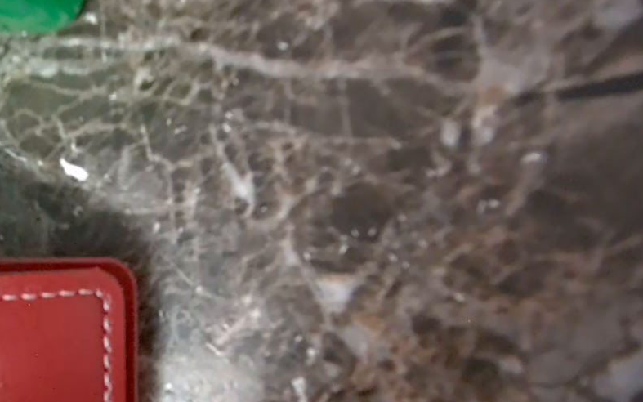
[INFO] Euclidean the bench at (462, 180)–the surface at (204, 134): 3.8 cm
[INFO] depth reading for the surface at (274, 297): 9.0 cm
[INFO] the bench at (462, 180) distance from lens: 8.8 cm
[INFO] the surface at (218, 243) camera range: 9.1 cm
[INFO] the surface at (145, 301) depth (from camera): 9.3 cm
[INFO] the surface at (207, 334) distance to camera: 9.1 cm
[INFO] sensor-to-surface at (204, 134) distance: 9.1 cm
